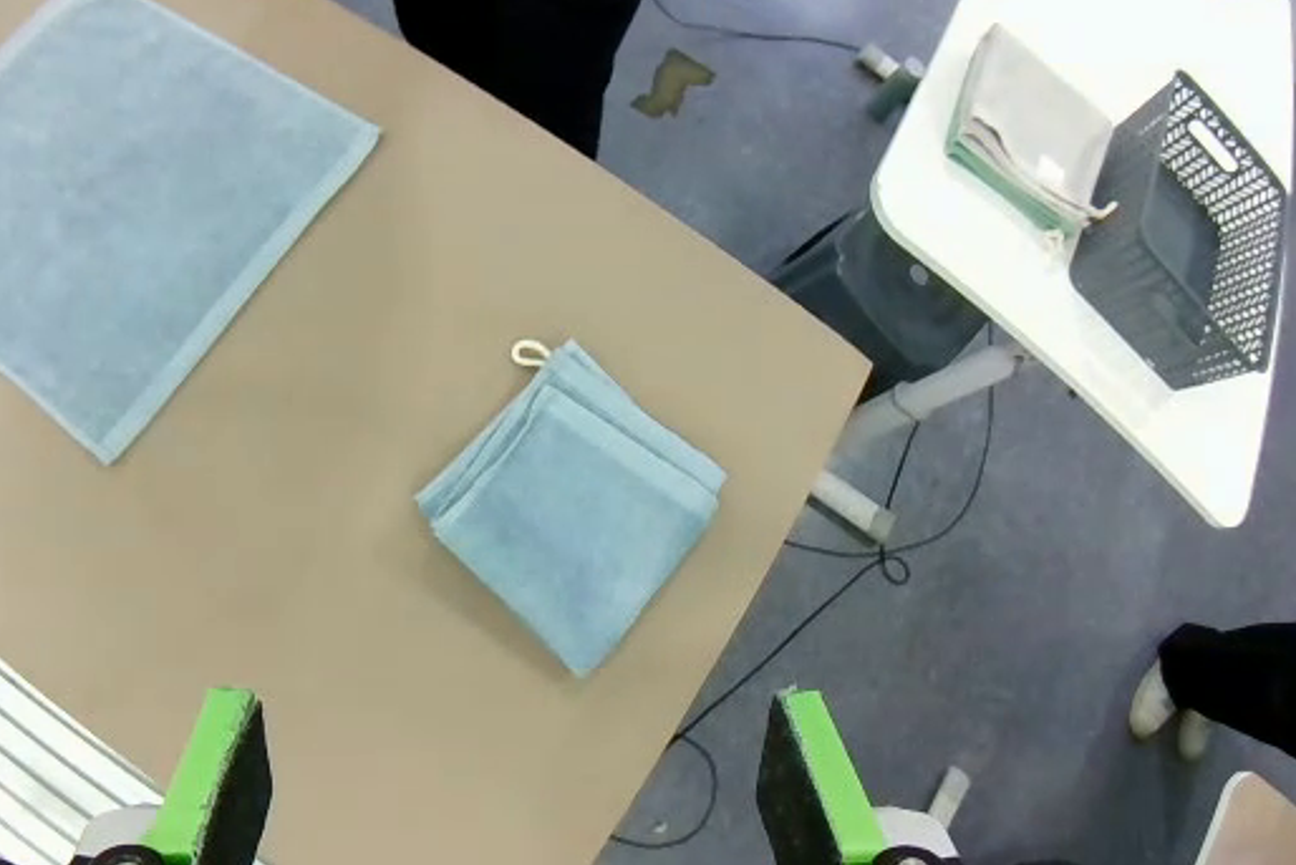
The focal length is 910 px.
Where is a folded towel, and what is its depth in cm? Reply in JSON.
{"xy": [571, 498], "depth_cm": 66.3}
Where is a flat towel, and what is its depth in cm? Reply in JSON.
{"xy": [104, 200], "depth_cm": 66.8}
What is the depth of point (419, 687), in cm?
63.8
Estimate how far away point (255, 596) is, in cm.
63.1
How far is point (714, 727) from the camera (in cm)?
156.9
